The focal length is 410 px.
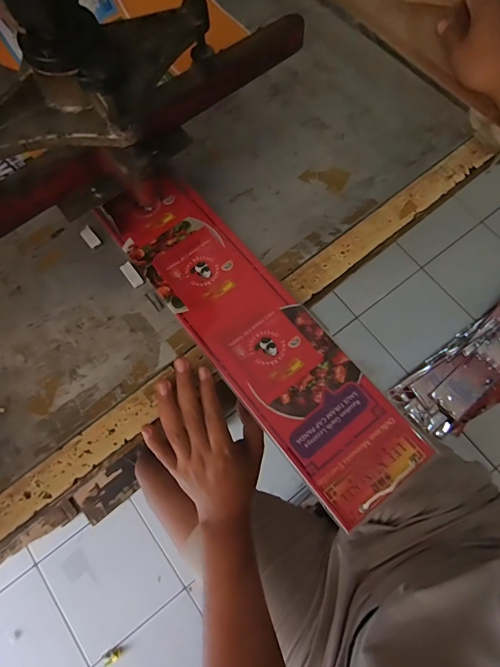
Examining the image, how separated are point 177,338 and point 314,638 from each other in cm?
40.0

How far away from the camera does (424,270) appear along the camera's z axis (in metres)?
1.44

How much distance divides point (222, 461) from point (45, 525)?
3.523ft

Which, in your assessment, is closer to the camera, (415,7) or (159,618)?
(415,7)

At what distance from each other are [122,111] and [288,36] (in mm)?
249

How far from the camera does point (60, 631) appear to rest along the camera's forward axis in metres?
1.12

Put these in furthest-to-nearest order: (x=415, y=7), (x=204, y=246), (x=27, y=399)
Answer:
(x=415, y=7)
(x=204, y=246)
(x=27, y=399)

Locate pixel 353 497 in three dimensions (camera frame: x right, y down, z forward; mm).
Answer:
(91, 143, 356)

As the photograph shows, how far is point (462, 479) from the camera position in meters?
0.55

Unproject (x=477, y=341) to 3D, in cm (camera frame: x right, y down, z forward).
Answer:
(75.3, 2.5, 135.1)

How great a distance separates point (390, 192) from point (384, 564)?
0.43 m

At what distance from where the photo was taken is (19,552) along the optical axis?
3.845 feet

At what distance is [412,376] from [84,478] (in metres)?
1.11

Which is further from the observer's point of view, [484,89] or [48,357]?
[484,89]

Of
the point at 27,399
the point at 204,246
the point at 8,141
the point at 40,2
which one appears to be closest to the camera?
the point at 40,2

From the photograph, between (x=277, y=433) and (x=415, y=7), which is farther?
(x=415, y=7)

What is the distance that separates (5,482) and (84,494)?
0.95 metres

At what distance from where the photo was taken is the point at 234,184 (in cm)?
46.8

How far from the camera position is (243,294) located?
419 mm

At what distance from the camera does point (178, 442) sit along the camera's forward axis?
39.4cm

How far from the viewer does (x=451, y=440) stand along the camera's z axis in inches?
49.20

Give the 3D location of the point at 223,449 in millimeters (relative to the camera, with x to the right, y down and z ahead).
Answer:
(-26, 114, 400)

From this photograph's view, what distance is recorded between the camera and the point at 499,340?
1.32m
